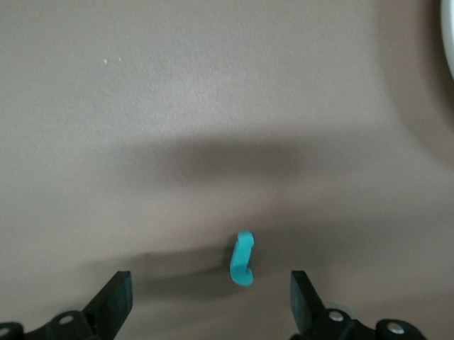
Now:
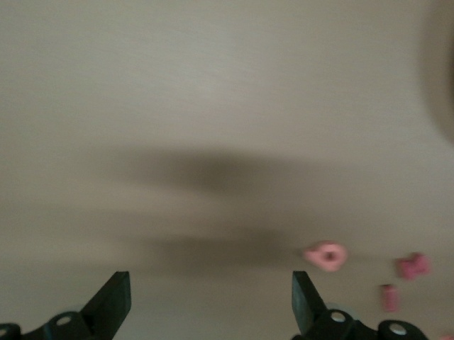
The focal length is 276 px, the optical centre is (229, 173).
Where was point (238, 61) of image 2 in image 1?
[152, 187]
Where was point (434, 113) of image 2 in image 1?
[435, 151]
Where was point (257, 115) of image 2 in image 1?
[202, 240]
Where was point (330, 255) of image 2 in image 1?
out of view
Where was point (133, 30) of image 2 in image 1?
[16, 201]
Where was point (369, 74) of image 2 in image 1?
[327, 137]
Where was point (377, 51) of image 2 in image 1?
[325, 106]
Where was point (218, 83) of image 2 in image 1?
[138, 221]
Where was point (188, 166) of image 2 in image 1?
[144, 326]
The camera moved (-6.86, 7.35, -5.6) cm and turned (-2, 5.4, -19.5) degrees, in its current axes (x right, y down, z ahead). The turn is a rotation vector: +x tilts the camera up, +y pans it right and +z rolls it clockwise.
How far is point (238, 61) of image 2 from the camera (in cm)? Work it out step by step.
In image 1: (152, 187)
Lens distortion: small
With the camera's turn undone = (152, 187) rotated by (2, -5.4, 19.5) degrees = (125, 146)
Disparity in x = 125 − 238 = -113 px
Pixels from centre = 125 − 229 = -104 px
Depth = (focal length × move right − pixels from centre × move ahead) ÷ disparity = (276 × (-6.86) − (-104) × (-5.6)) ÷ (-113) = (-1893.36 − 582.4) ÷ (-113) = -2475.76 ÷ (-113) = 21.9 cm
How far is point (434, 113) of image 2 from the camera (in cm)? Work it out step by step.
In image 1: (435, 151)
Lens distortion: small
With the camera's turn undone = (435, 151) rotated by (2, -5.4, 19.5) degrees = (395, 205)
Disparity in y = 205 − 113 = 92 px
Pixels from centre = 205 − 173 = 32 px
Depth = (focal length × move down − pixels from centre × move ahead) ÷ disparity = (276 × 7.35 − 32 × (-5.6)) ÷ 92 = (2028.6 − (-179.2)) ÷ 92 = 2207.8 ÷ 92 = 24.0 cm
